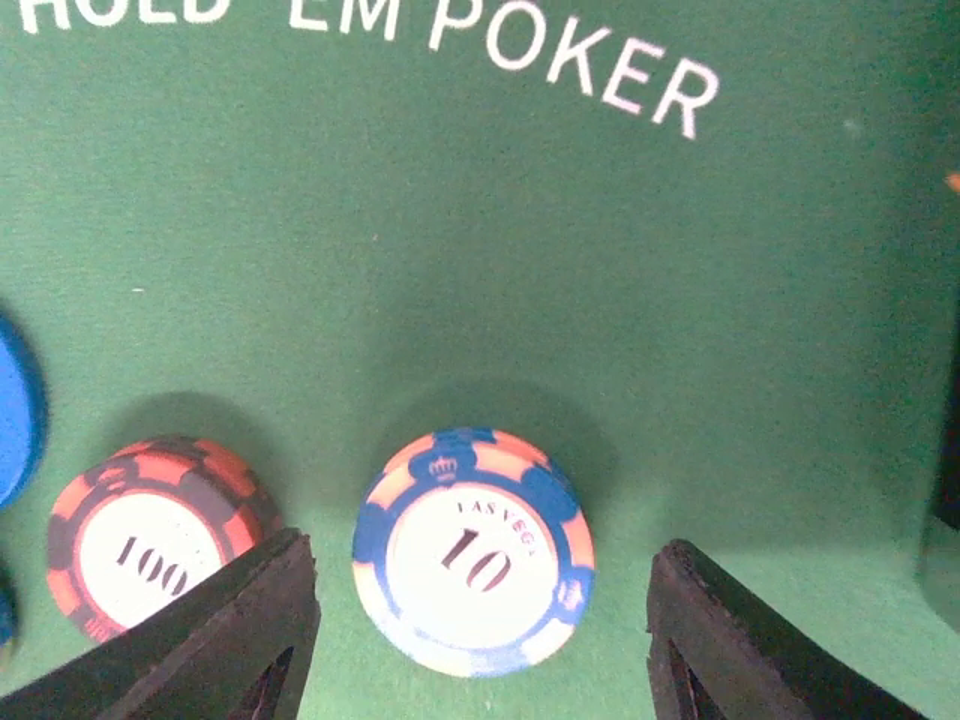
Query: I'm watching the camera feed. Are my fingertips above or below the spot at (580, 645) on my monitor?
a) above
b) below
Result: a) above
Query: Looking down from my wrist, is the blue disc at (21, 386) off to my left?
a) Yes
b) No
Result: a) Yes
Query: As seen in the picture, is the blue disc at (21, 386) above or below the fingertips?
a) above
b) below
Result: a) above
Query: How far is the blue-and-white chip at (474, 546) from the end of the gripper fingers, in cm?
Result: 0.4 cm.
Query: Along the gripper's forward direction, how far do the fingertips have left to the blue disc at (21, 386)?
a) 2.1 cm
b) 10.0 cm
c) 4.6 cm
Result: a) 2.1 cm
